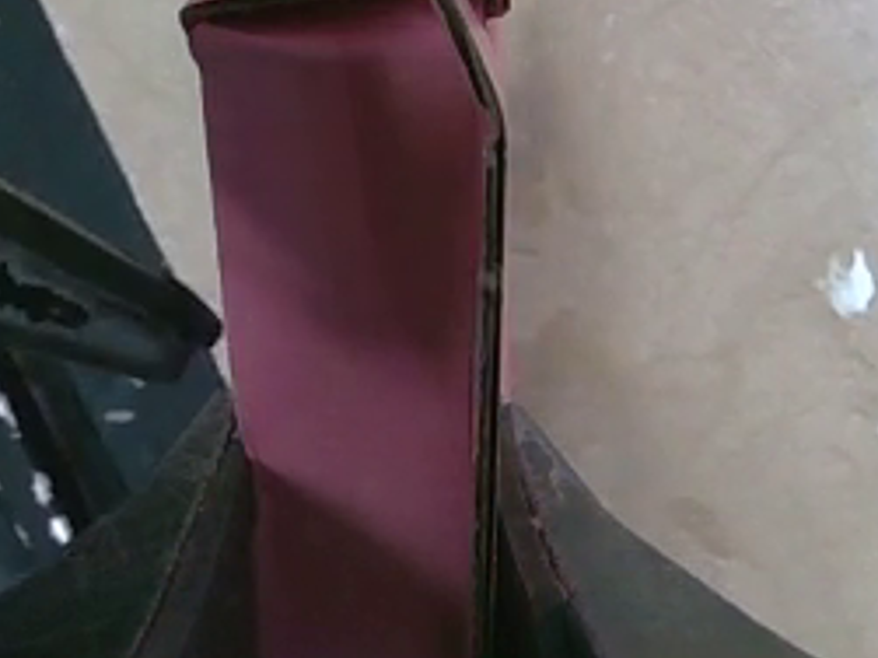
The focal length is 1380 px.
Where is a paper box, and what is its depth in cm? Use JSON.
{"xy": [358, 169], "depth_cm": 10.6}
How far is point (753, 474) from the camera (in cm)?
23.7
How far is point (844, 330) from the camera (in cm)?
23.0
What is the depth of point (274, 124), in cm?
10.6
